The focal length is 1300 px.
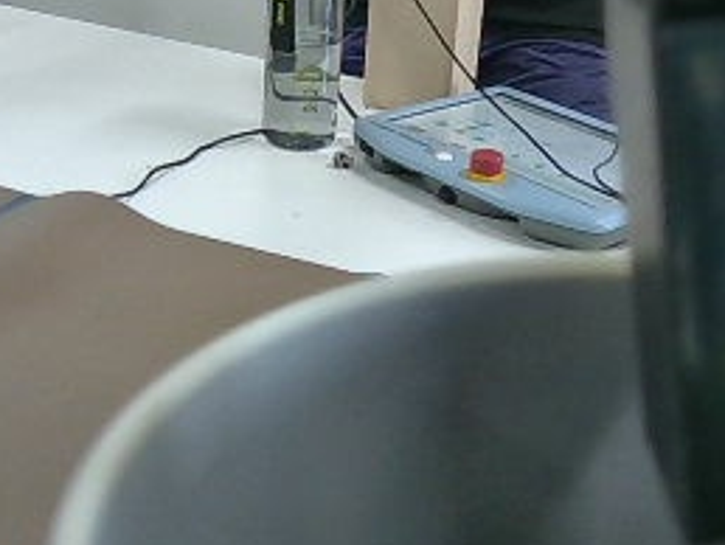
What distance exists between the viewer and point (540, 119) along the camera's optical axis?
1.244 m

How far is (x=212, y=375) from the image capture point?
0.389ft

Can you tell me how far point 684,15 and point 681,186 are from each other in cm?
1.2

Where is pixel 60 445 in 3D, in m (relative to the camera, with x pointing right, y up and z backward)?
(-0.124, -0.071, -0.546)

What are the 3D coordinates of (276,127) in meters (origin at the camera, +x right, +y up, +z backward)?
(-0.078, 0.133, -1.209)

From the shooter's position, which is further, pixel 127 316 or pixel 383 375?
pixel 127 316

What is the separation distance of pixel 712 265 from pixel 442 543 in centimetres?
5.4

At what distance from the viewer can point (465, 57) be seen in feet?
4.362

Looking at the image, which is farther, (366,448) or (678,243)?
(366,448)

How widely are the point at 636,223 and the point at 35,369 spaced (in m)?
0.531

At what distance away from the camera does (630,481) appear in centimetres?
14.2

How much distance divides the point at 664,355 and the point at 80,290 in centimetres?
60.8

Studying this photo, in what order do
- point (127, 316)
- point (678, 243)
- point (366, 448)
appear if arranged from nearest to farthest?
point (678, 243) → point (366, 448) → point (127, 316)

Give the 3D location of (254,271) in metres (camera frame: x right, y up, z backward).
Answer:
(-0.059, 0.001, -0.715)

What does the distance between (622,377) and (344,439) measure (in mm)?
34

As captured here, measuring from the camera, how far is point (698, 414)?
0.307 ft

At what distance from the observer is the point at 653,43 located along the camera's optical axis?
0.305 feet

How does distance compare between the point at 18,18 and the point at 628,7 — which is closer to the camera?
the point at 628,7

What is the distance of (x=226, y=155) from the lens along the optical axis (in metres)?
1.181

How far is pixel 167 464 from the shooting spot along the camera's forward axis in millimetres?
113

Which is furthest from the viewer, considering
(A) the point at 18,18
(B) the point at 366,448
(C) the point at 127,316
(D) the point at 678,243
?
(A) the point at 18,18

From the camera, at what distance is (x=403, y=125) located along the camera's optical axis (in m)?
1.196

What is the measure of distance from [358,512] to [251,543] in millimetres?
12
